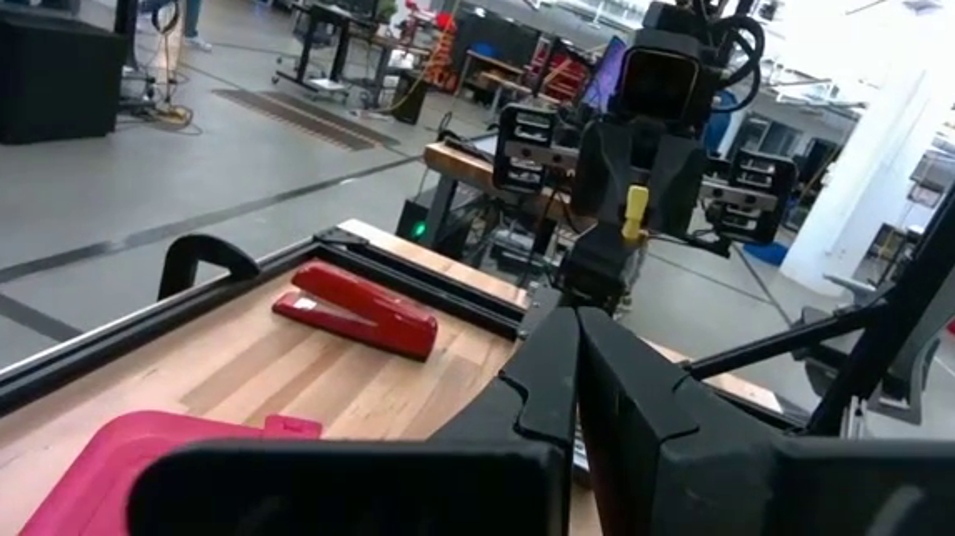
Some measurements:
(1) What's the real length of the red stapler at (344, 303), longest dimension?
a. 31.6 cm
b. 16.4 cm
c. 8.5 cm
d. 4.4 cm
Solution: b
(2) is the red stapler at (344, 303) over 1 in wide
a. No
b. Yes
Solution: b
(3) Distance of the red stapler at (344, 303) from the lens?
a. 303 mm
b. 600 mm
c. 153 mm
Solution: b
